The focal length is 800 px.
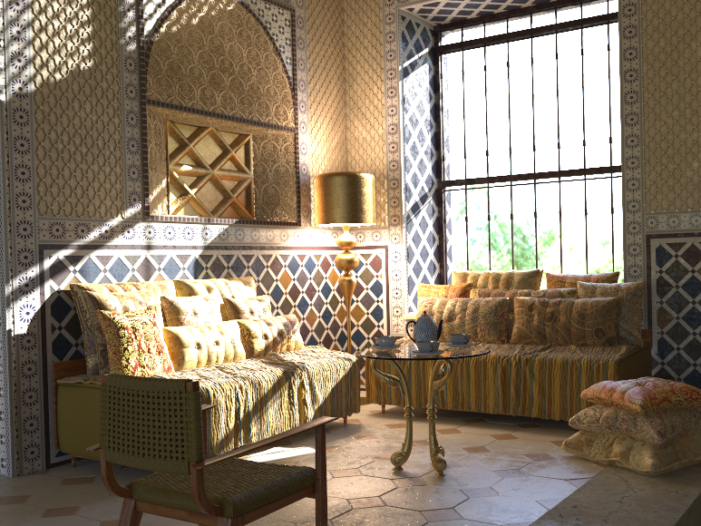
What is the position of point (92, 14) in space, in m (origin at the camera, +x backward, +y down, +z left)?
(-7.51, -2.28, 2.38)

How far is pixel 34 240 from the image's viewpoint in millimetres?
6945

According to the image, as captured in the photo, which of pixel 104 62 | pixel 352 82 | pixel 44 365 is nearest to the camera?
pixel 44 365

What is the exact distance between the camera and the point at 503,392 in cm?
811

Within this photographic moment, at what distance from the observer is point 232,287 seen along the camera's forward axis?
855 cm

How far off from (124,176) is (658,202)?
5.52 metres

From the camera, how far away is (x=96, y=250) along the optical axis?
7471 millimetres

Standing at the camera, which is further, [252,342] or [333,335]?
[333,335]

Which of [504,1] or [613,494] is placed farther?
[504,1]

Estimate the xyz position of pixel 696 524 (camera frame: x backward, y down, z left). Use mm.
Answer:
(-5518, 1832, -2419)

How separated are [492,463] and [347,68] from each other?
6.10 metres

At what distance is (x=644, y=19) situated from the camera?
28.2 ft

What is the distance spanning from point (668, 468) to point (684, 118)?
3975 millimetres

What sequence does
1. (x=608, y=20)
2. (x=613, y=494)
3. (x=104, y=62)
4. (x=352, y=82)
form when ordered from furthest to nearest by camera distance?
1. (x=352, y=82)
2. (x=608, y=20)
3. (x=104, y=62)
4. (x=613, y=494)

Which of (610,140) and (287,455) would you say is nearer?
(287,455)

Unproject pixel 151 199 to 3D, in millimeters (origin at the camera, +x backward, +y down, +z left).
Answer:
(-8097, -628, 1981)

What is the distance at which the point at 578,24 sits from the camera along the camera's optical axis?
32.8 ft

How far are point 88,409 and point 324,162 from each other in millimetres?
4828

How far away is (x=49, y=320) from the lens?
7.05 meters

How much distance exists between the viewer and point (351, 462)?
6868 mm

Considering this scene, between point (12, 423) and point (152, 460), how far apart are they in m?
3.63

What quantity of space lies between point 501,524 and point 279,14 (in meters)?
6.83

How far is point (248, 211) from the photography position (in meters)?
9.62
